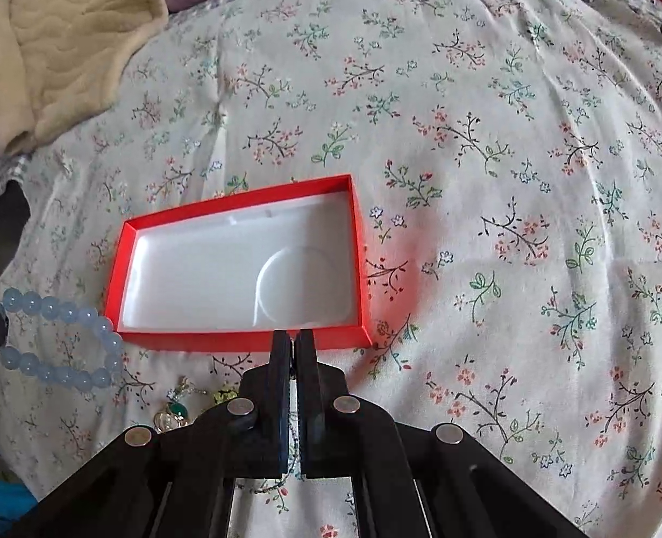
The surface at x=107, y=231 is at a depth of 30cm.
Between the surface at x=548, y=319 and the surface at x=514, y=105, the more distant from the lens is the surface at x=514, y=105.
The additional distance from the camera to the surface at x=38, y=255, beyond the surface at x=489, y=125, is 12cm.
